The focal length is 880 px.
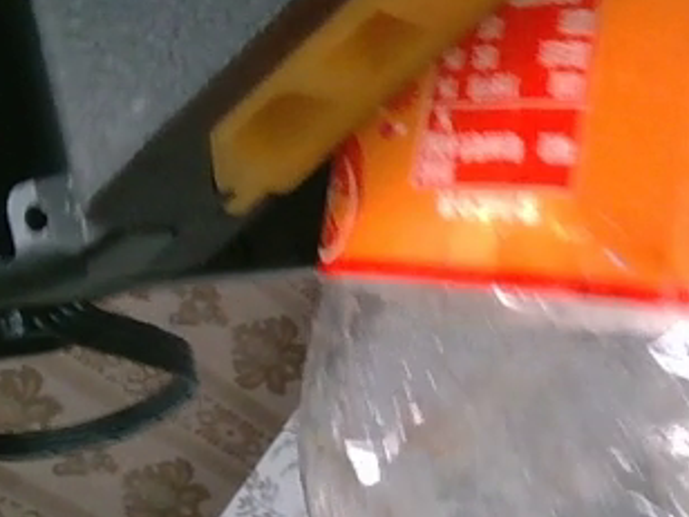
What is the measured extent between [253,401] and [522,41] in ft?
2.20

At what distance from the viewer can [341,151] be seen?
0.299 feet

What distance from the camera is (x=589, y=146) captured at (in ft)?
0.25

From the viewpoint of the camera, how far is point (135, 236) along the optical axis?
85 mm

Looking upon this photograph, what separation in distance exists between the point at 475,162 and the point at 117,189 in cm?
3.1

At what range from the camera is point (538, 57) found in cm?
7.9

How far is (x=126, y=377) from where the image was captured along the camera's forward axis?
68.7 cm

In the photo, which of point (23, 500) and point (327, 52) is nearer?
point (327, 52)

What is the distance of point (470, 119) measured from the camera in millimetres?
81

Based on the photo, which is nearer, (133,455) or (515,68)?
(515,68)

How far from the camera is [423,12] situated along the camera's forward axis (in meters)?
0.07

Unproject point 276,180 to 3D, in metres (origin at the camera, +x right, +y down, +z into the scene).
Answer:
(-0.006, -0.008, 0.090)

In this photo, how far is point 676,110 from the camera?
72 mm

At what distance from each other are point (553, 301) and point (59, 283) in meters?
0.05

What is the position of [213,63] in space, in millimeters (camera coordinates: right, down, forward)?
(-9, -14, 68)

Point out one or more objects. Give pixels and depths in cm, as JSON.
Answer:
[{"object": "orange-labelled bottle", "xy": [627, 92], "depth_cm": 7.4}]

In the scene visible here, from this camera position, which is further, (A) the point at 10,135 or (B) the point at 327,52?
(A) the point at 10,135

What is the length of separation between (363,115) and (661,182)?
0.03 meters
